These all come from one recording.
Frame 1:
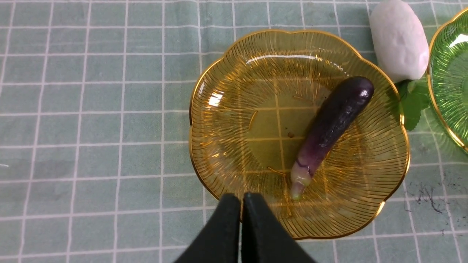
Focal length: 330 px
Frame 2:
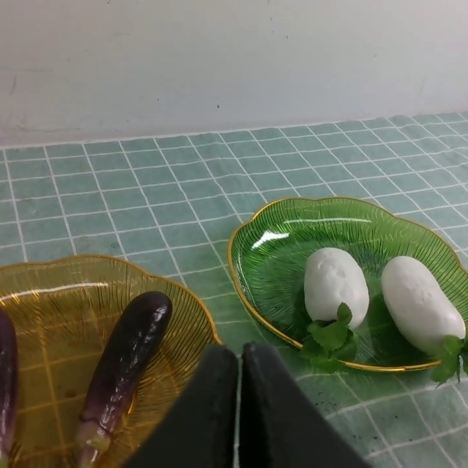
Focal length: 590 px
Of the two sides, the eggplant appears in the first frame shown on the right.
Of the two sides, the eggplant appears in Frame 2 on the left.
